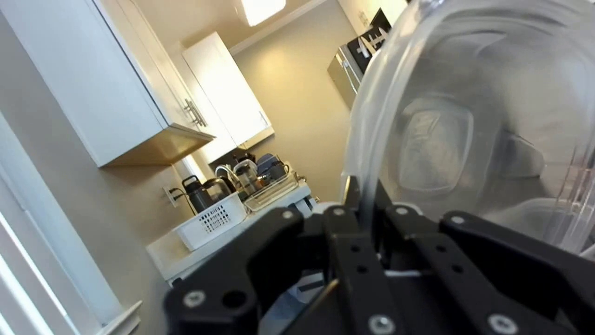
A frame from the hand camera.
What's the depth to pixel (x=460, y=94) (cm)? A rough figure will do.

20cm

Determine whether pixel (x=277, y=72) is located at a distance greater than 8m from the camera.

nope

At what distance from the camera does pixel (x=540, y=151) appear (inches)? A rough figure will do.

8in

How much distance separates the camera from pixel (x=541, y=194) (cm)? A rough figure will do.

20cm

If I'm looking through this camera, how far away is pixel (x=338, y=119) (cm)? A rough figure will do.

410cm

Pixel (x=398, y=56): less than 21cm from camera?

yep

